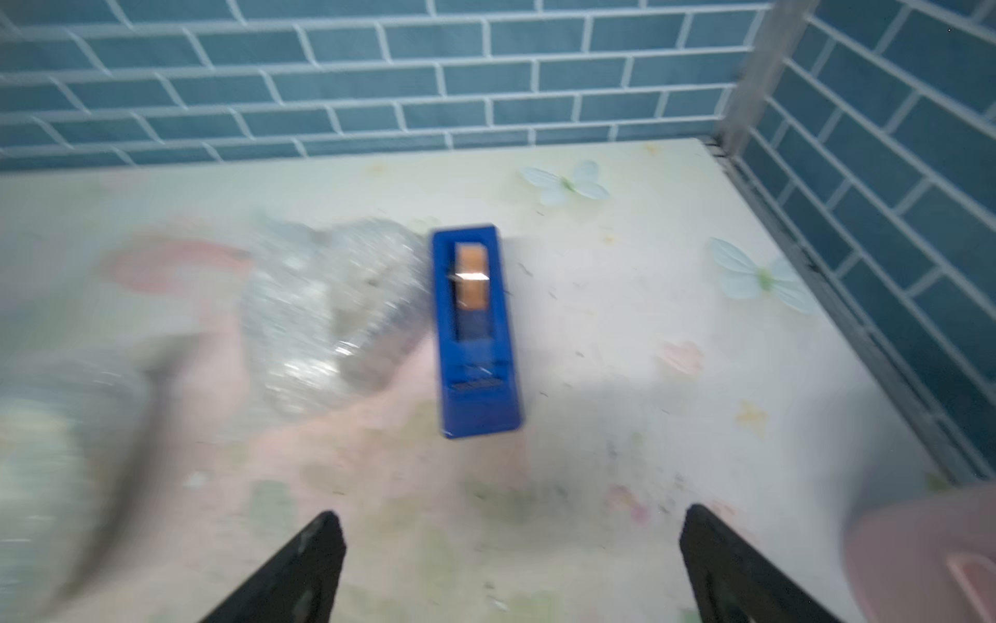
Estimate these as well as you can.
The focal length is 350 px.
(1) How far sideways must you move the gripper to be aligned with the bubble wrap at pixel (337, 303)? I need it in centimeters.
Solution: 12 centimeters left.
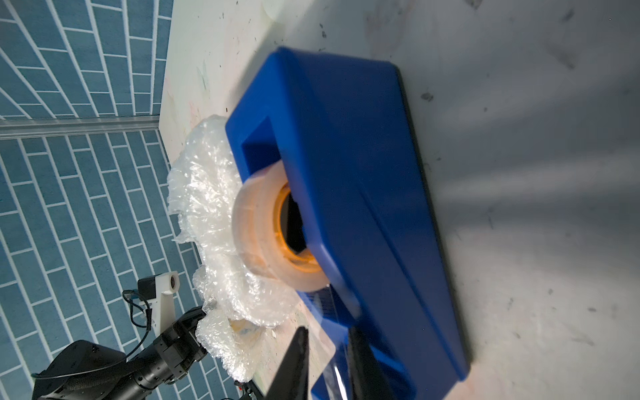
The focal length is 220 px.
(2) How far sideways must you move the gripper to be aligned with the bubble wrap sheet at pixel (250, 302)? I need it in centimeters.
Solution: 5 centimeters left.
